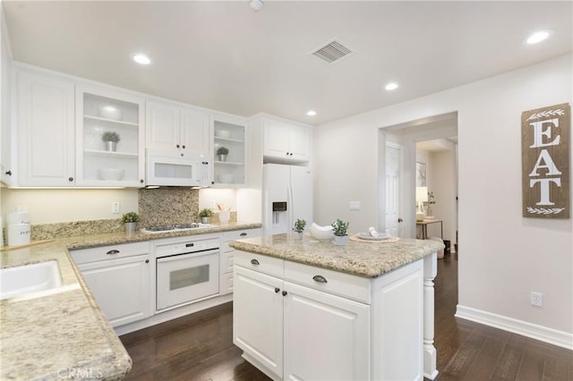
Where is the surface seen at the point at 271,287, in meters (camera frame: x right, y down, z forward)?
(-0.10, 0.67, 1.86)

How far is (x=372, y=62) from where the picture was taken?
92.4 inches

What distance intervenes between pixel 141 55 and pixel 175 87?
641 millimetres

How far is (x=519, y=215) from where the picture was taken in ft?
8.35

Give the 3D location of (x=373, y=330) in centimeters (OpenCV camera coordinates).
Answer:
(44, 71, 137)

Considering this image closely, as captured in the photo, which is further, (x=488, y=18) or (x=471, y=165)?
(x=471, y=165)

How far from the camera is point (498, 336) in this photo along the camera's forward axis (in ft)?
8.18

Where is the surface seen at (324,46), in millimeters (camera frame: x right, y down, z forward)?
(295, -1122, 2082)

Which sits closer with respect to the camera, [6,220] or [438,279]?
[6,220]

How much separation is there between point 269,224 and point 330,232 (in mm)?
1807

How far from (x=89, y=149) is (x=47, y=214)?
0.76m

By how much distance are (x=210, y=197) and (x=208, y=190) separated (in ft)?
0.33

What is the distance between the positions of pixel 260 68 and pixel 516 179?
104 inches

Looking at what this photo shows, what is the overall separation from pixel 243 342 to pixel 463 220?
2532 mm

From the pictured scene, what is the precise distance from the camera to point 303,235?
234 centimetres

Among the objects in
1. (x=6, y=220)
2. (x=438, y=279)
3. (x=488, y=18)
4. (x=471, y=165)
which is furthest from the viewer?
(x=438, y=279)

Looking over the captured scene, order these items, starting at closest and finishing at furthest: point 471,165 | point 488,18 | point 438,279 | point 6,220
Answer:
1. point 488,18
2. point 6,220
3. point 471,165
4. point 438,279

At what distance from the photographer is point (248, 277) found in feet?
6.70

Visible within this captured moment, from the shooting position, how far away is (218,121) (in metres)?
3.69

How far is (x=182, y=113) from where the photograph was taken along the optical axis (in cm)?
333

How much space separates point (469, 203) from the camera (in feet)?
9.35

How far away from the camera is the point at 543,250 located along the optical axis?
2.42 metres

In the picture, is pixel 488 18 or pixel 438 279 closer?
pixel 488 18
